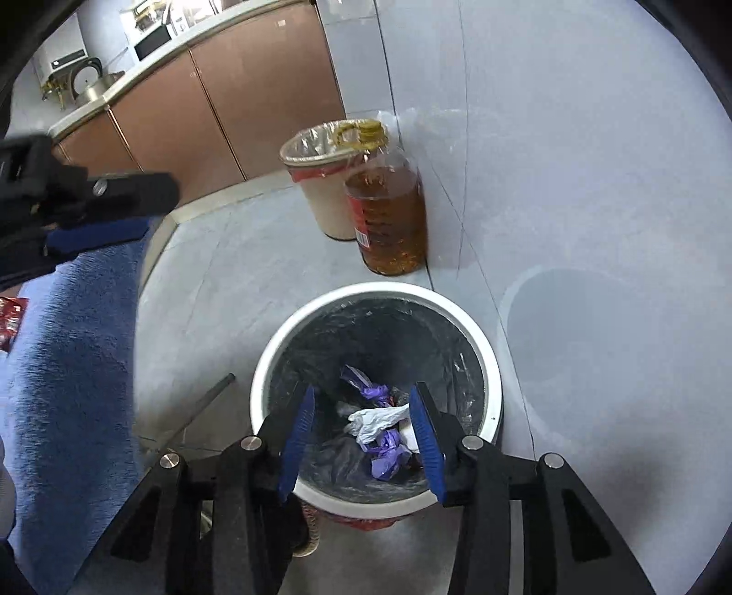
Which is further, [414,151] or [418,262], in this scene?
[418,262]

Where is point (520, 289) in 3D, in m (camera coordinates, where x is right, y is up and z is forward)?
(0.117, 0.021, 0.183)

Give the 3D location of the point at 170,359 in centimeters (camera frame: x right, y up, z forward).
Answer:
(-54.4, -11.4, 66.5)

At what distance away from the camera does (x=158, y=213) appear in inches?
3.35

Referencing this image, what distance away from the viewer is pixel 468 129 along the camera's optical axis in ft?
0.659

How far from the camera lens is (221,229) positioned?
3.137ft

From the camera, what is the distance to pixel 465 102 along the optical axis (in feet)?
0.596

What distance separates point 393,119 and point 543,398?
751 mm

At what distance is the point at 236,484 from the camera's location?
5.8cm

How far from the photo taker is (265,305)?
704 millimetres

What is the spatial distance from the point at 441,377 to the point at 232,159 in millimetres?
1072

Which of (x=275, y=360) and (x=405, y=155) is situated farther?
(x=405, y=155)

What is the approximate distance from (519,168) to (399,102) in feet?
1.876

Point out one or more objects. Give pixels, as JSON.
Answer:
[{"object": "red packet", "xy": [9, 320]}]

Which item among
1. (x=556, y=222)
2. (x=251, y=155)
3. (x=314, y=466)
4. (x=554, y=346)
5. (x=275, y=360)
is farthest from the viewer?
(x=251, y=155)

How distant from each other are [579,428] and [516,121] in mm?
183

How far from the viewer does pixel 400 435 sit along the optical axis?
15.25 inches

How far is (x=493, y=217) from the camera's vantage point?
0.207m
